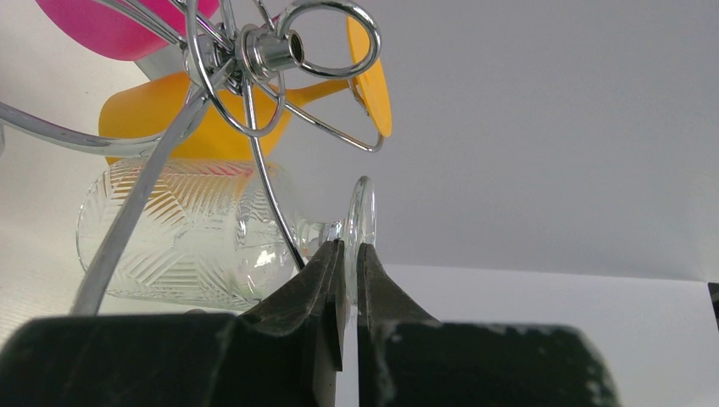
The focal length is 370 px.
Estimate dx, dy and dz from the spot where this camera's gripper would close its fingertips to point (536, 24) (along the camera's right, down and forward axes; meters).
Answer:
(0.187, -0.212, 0.238)

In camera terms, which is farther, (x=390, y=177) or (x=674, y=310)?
(x=674, y=310)

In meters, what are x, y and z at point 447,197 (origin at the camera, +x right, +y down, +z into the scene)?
(0.156, -0.019, 0.695)

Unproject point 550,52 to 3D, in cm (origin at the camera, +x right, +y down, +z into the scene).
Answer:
(21.1, -17.6, 41.3)

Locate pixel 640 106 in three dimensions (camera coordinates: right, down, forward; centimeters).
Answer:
(34.4, -12.7, 45.3)

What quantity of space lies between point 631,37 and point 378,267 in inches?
17.16

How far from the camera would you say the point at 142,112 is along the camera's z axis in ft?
0.84

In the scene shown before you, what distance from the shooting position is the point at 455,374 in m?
0.03

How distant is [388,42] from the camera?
17.09 inches

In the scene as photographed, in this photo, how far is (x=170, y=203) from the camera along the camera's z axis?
155mm

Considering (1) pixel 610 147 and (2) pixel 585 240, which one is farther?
(2) pixel 585 240

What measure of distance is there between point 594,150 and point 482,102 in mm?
191

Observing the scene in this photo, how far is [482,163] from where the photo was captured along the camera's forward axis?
594 millimetres

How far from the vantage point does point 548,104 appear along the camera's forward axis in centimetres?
47.5

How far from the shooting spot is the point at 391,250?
0.93 meters

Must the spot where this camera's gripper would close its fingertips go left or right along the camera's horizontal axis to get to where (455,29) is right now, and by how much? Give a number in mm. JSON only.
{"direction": "right", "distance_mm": 106}

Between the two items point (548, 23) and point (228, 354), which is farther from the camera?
point (548, 23)

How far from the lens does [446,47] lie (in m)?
0.43

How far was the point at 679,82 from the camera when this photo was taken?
0.42m

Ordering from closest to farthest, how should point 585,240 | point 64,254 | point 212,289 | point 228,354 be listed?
1. point 228,354
2. point 212,289
3. point 64,254
4. point 585,240

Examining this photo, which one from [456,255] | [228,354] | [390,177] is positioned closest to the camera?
[228,354]

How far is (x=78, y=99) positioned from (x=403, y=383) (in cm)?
49.5

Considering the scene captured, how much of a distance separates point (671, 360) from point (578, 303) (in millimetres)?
196

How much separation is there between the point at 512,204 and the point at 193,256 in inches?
24.91

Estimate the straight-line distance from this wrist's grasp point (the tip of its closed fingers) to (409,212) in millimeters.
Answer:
618

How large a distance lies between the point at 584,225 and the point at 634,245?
0.429ft

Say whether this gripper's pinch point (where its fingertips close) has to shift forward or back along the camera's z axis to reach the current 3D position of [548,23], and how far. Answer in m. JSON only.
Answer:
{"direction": "forward", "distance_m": 0.235}
